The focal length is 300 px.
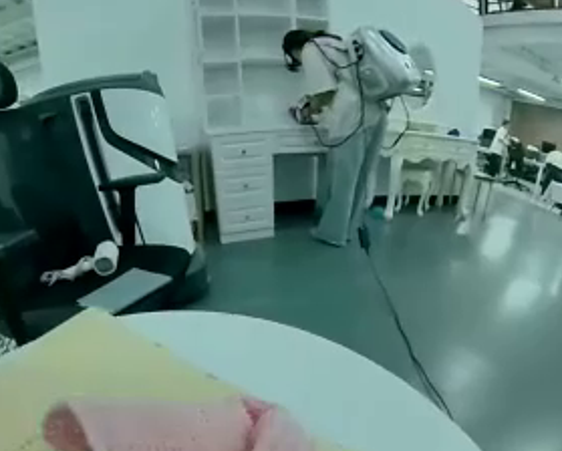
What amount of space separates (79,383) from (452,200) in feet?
13.312

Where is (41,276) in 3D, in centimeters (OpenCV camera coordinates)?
(-80.3, 12.3, 84.1)

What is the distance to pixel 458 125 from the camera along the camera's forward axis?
3.168m

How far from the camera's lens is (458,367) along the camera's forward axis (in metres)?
1.131

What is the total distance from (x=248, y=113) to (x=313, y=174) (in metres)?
0.826

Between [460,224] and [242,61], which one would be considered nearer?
[242,61]

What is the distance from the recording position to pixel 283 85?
2.538 metres

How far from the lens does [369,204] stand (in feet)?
10.137

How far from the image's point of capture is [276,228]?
2.513 meters

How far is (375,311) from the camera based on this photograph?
1.501 metres

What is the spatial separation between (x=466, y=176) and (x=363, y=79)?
1.894 metres

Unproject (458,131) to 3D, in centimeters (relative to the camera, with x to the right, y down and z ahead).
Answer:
(181.8, -104.6, 311.6)

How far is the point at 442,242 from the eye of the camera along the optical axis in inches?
94.58

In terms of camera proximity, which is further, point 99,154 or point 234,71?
point 234,71

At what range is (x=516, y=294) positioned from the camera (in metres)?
1.712

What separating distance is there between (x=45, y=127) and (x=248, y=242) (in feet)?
4.932

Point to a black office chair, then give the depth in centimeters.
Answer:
(15, 188), 81.7 centimeters

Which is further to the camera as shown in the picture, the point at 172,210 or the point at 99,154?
the point at 172,210
